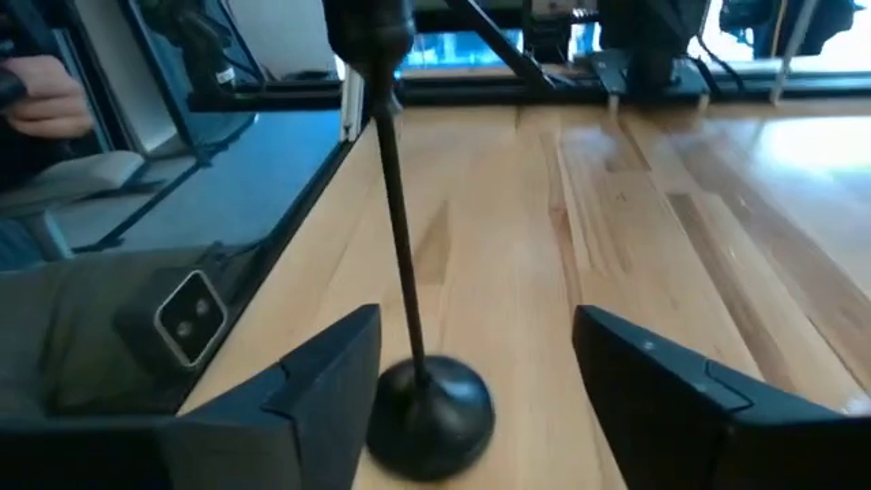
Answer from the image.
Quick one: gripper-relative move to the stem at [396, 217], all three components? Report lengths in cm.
2.7 left, then 1.1 up, then 5.2 forward
